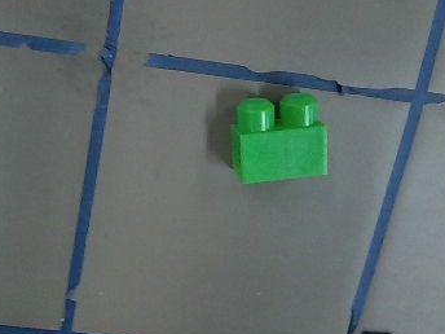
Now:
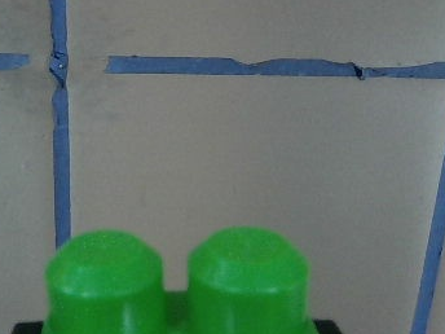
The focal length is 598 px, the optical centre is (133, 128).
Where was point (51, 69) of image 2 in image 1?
[102, 57]
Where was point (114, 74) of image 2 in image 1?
[151, 68]
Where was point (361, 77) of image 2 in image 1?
[340, 92]
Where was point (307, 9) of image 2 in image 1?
[306, 36]
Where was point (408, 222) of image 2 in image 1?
[362, 212]
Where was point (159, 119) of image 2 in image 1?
[182, 109]
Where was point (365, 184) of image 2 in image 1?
[333, 178]
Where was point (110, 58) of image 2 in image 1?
[150, 55]
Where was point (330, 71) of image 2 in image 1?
[317, 86]
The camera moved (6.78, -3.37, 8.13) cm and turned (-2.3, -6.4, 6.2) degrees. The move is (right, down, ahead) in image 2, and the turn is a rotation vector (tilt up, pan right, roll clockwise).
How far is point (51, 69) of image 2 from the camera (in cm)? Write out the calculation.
Match in image 1: (102, 57)
Lens distortion: small
With the camera's turn undone = (102, 57) rotated by (2.3, 6.4, -6.2) degrees = (160, 33)
Disparity in x = 160 - 51 = 109 px
Pixels from centre = 160 - 133 = 27 px
Depth = (focal length · move right - pixels from centre · move ahead) / disparity = (598 · 6.78 - 27 · 8.13) / 109 = (4054.44 - 219.51) / 109 = 3834.93 / 109 = 35.2 cm
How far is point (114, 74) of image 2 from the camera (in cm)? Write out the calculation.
Match in image 1: (151, 68)
Lens distortion: small
With the camera's turn undone = (151, 68) rotated by (2.3, 6.4, -6.2) degrees = (210, 38)
Disparity in x = 210 - 114 = 96 px
Pixels from centre = 210 - 133 = 77 px
Depth = (focal length · move right - pixels from centre · move ahead) / disparity = (598 · 6.78 - 77 · 8.13) / 96 = (4054.44 - 626.01) / 96 = 3428.43 / 96 = 35.7 cm
